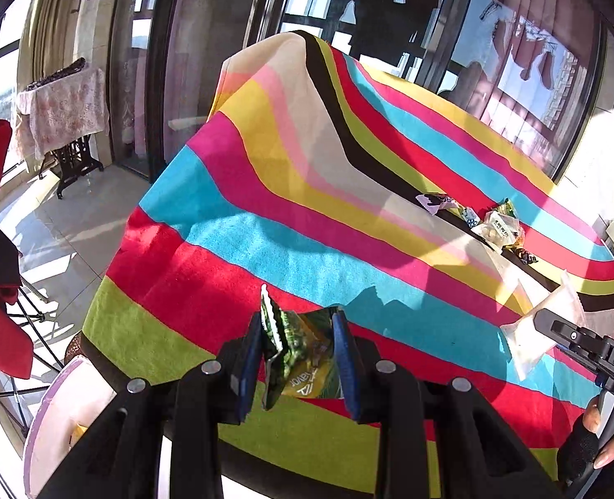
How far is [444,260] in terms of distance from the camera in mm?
265

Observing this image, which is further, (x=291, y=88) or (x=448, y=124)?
(x=448, y=124)

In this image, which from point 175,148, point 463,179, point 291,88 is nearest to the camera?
point 291,88

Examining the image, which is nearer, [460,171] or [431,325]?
[431,325]

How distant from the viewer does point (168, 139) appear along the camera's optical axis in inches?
46.76

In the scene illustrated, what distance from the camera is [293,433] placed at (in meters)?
0.112

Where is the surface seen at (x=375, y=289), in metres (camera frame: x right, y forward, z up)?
(0.057, 0.203, -0.032)

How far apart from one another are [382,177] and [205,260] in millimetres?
281

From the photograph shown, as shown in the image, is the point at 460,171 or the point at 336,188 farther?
the point at 460,171

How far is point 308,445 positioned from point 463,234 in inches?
13.63

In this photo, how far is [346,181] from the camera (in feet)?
1.052

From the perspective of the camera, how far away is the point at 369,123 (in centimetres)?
37.4

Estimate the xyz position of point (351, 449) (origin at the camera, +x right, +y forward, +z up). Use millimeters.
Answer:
(26, 110, -113)

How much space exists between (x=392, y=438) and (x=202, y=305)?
139 mm

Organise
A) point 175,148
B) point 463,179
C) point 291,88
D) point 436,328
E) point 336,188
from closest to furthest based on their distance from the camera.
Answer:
point 436,328 → point 291,88 → point 336,188 → point 463,179 → point 175,148

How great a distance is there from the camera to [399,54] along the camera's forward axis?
118.9 centimetres

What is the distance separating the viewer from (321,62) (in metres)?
0.252

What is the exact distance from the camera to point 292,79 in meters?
0.223

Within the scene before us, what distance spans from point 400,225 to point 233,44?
1089mm

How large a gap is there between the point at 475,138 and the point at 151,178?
1.540 m

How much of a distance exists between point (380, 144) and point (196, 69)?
3.657ft

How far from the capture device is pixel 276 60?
0.201 meters

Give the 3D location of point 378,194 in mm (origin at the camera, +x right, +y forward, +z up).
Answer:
(95, 328, 74)
